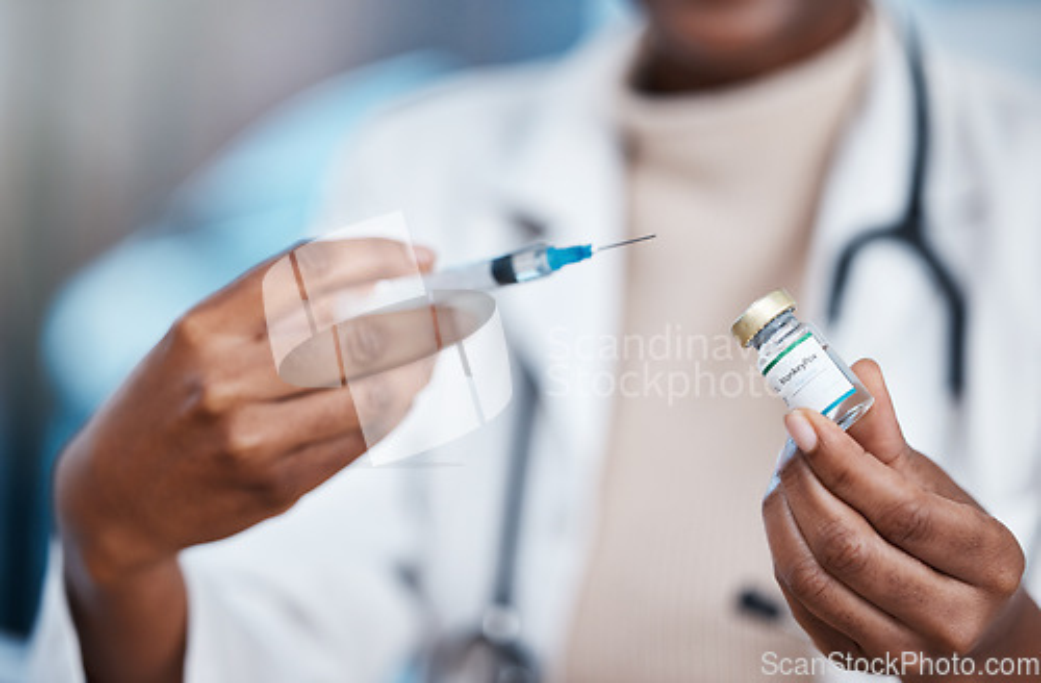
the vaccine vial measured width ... 0.02m
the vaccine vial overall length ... 0.04m
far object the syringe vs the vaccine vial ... The syringe
